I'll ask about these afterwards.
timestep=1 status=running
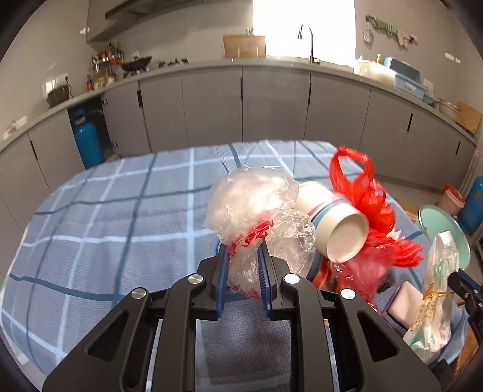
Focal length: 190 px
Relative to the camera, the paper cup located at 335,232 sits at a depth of 5.7 in.
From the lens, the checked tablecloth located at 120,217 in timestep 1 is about 11.2 in away.
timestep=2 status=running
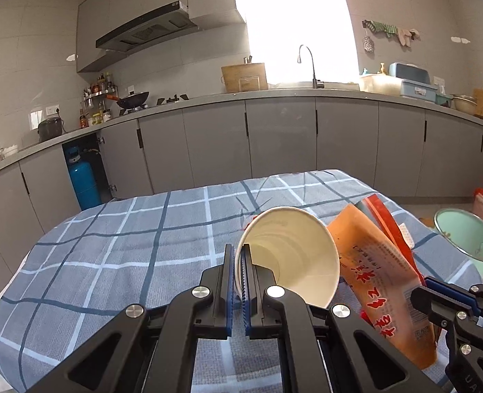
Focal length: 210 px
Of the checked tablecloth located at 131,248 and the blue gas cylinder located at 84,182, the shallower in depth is the checked tablecloth.
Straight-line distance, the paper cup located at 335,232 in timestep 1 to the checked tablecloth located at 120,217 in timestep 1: 13.1 in.
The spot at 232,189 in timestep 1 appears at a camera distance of 5.4 in.
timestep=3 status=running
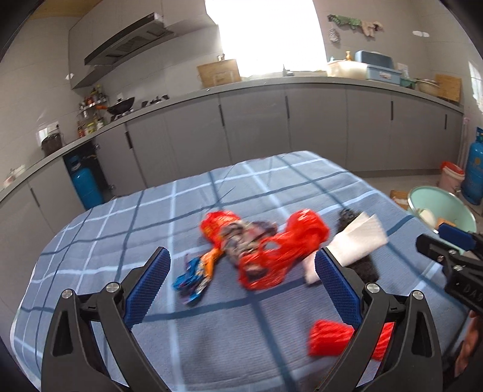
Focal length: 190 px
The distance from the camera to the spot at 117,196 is 63.4 in.
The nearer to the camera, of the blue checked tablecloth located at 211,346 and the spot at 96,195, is the blue checked tablecloth located at 211,346.
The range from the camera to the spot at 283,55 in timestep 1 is 48.6 in.
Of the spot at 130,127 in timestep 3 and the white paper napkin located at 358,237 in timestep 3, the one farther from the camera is the spot at 130,127 in timestep 3.
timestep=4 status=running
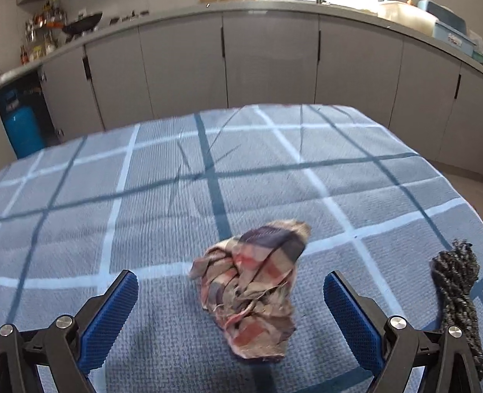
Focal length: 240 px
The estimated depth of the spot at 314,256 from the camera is 6.8 in.
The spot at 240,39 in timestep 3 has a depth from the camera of 48.6 in.
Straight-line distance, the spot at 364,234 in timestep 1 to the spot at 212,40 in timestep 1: 73.7 in.
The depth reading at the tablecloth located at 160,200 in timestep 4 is 8.6 in.
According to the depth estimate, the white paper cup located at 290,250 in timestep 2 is 5.9 in from the camera.
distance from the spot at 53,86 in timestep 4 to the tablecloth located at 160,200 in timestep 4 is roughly 63.9 in
